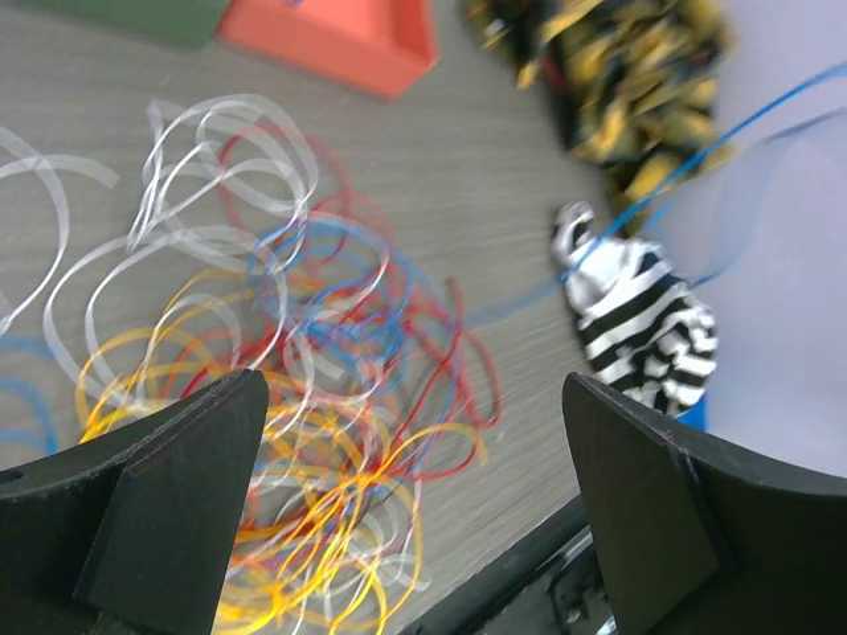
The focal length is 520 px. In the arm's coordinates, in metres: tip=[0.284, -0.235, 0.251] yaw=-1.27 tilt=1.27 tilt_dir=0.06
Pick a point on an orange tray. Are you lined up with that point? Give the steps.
Orange tray: at (368, 45)
Where the gripper would land if lowered vertically: (186, 441)
Gap right in the picture ≈ 0.083 m
Gap up in the picture ≈ 0.314 m
Picture right, in the arm's axes = (cos(yaw), sin(yaw)) = (cos(-1.27), sin(-1.27)) = (0.296, -0.955)
Picture up, in the arm's axes = (-sin(yaw), cos(yaw)) = (0.955, 0.296)
Move = gap right * picture right + gap up * picture up = 0.083 * (0.296, -0.955) + 0.314 * (0.955, 0.296) = (0.324, 0.014) m
New position = tip + move = (0.284, -0.235) + (0.324, 0.014) = (0.608, -0.221) m
Distance to move = sqrt(0.324^2 + 0.014^2) = 0.324 m
Lined up (within 0.02 m)? 0.324 >= 0.02, so no
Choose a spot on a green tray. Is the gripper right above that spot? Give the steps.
Green tray: at (180, 20)
Where the gripper would land if lowered vertically: (186, 441)
Gap right in the picture ≈ -0.050 m
Gap up in the picture ≈ 0.276 m
Picture right, in the arm's axes = (cos(yaw), sin(yaw)) = (cos(-1.27), sin(-1.27)) = (0.296, -0.955)
Picture up, in the arm's axes = (-sin(yaw), cos(yaw)) = (0.955, 0.296)
Move = gap right * picture right + gap up * picture up = -0.050 * (0.296, -0.955) + 0.276 * (0.955, 0.296) = (0.249, 0.129) m
New position = tip + move = (0.284, -0.235) + (0.249, 0.129) = (0.533, -0.106) m
Distance to move = sqrt(0.249^2 + 0.129^2) = 0.280 m
Lined up (within 0.02 m)? 0.280 >= 0.02, so no
